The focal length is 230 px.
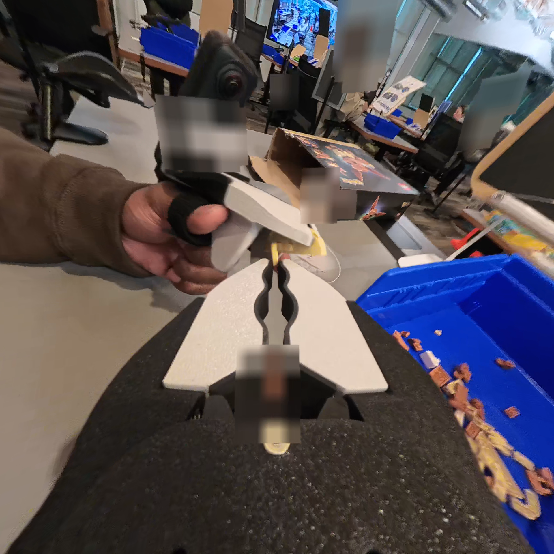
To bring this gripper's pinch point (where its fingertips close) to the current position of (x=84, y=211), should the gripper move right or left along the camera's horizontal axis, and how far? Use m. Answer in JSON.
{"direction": "left", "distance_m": 0.162}

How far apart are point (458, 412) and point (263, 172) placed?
0.523 meters

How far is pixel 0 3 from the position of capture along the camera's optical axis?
149.0cm

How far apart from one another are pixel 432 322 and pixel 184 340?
352mm

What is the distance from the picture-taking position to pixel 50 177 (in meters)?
0.194

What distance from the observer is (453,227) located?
130.26 inches

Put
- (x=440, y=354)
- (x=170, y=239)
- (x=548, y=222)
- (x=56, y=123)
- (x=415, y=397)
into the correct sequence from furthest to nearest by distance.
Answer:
(x=56, y=123) → (x=548, y=222) → (x=440, y=354) → (x=170, y=239) → (x=415, y=397)

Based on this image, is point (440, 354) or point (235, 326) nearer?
point (235, 326)

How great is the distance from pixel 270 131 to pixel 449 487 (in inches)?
163.16

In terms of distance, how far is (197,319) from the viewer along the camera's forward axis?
0.279ft

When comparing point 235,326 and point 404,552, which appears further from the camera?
point 235,326

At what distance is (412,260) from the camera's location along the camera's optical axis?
483 millimetres

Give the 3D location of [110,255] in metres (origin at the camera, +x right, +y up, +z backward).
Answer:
(-0.152, 0.019, -0.212)

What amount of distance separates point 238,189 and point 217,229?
35 mm

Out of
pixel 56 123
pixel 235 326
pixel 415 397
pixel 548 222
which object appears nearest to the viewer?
pixel 415 397

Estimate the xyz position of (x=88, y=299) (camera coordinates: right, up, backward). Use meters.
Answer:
(-0.179, -0.021, -0.221)

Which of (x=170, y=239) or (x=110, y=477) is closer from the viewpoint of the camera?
(x=110, y=477)

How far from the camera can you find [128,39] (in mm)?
1430

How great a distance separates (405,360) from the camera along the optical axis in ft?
0.237

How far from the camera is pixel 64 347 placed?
0.189 meters

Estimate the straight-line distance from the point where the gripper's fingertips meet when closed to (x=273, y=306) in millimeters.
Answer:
151

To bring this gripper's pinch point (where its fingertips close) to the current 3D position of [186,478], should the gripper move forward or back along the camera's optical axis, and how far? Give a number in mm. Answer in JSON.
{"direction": "back", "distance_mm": 100}

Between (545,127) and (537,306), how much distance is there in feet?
0.992

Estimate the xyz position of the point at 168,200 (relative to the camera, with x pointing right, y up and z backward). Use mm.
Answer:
(-74, 52, -157)

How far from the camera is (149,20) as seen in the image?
4.839 feet

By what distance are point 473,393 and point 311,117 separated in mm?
2491

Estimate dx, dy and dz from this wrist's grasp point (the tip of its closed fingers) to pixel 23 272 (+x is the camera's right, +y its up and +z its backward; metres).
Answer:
(-0.237, -0.004, -0.074)
